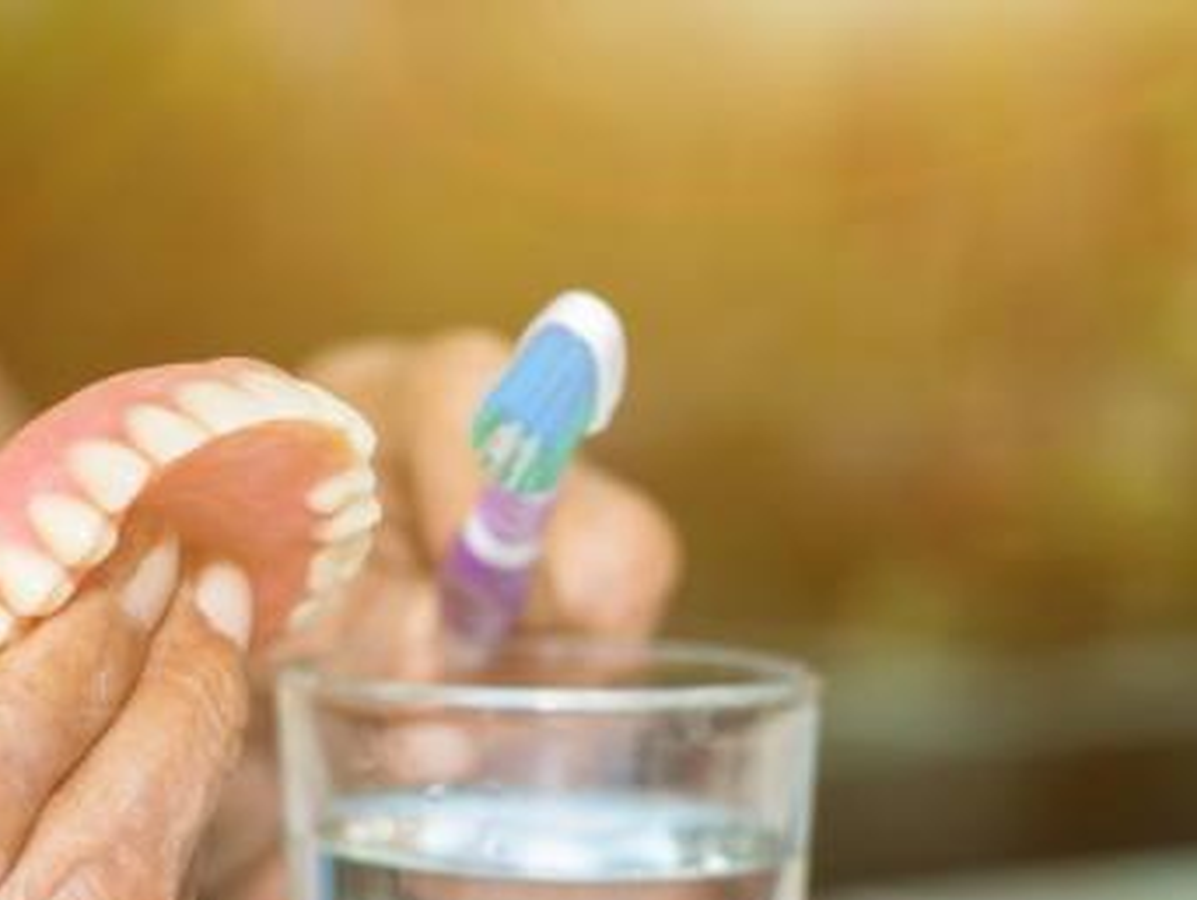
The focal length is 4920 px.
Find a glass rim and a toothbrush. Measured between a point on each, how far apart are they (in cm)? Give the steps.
Glass rim: at (547, 698), depth ≈ 65.4 cm
Toothbrush: at (530, 460), depth ≈ 65.0 cm
Offset across the image ≈ 3.2 cm
Depth offset = 65.4 - 65.0 = 0.4 cm
Straight-line distance = √(offset across the image² + depth offset²) = √(3.2² + 0.4²) = 3.2 cm
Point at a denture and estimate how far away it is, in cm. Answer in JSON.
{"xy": [120, 471], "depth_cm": 55.7}
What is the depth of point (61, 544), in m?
0.556
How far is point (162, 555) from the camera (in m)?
0.587
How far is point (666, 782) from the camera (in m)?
0.664
